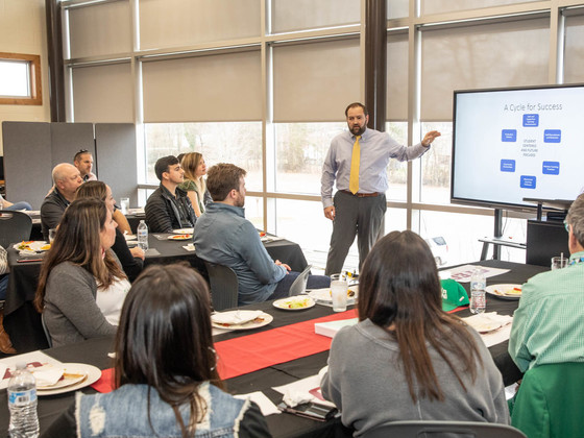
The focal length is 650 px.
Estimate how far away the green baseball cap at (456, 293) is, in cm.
273.8
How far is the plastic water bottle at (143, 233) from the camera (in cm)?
433.6
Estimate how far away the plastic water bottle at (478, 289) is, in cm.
264.3
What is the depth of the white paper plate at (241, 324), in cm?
237.9
